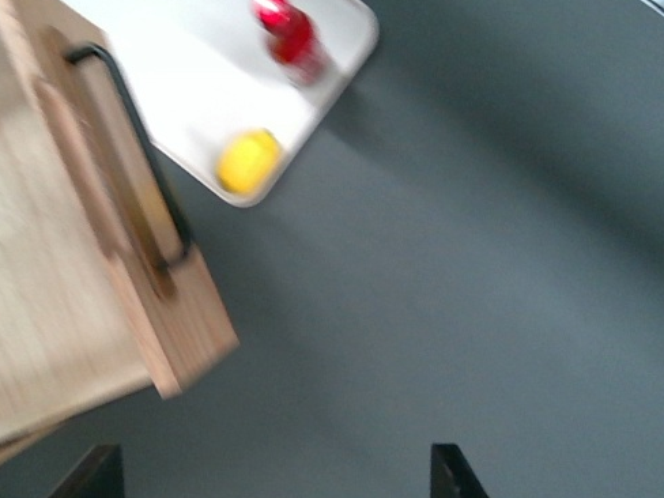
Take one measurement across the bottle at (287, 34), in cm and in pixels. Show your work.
Physical size: about 4.7 cm
Opposite edges: (266, 46), (311, 23)
Size in the image = sqrt((311 - 266)^2 + (46 - 23)^2) = 51 px
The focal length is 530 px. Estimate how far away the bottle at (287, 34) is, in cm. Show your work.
Distance = focal length * physical size / size in the image = 530 * 4.7 / 51 = 48.8 cm
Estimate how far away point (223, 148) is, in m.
0.62
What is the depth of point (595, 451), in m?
0.60
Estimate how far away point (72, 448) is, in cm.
69.8
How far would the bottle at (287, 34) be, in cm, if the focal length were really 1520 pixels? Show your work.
Distance = focal length * physical size / size in the image = 1520 * 4.7 / 51 = 140.1 cm
